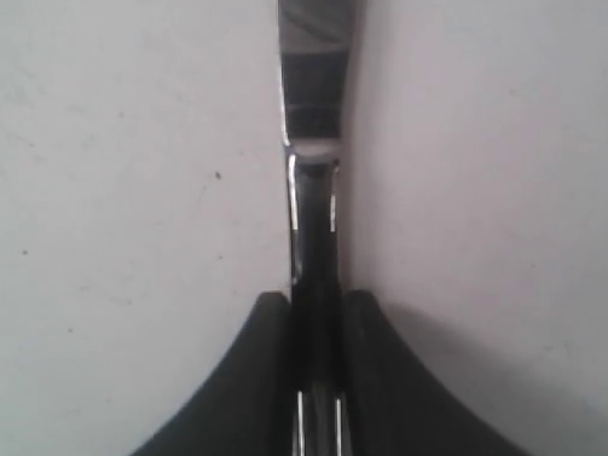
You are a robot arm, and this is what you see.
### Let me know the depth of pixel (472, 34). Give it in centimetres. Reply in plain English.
The depth is 10.9 cm.

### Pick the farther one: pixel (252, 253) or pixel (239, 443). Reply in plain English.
The farther one is pixel (252, 253).

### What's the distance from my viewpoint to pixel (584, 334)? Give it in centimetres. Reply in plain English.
11.8 cm or so.

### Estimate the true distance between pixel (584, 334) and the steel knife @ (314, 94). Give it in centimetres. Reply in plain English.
About 7.0 cm apart.

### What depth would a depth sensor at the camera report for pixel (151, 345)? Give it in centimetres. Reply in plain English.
It's about 12.6 cm away.

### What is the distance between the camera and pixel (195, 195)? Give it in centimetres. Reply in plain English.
Depth: 11.9 cm.

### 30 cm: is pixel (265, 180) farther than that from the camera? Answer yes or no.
No.

